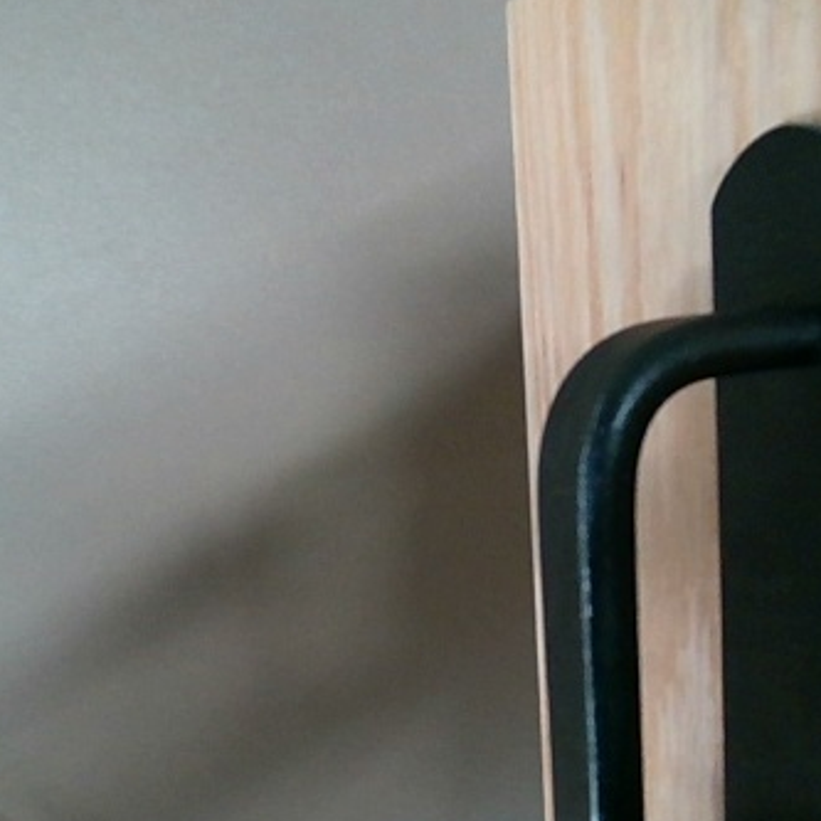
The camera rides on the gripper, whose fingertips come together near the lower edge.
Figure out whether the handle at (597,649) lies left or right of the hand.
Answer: Right
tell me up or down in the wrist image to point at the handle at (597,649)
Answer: Up
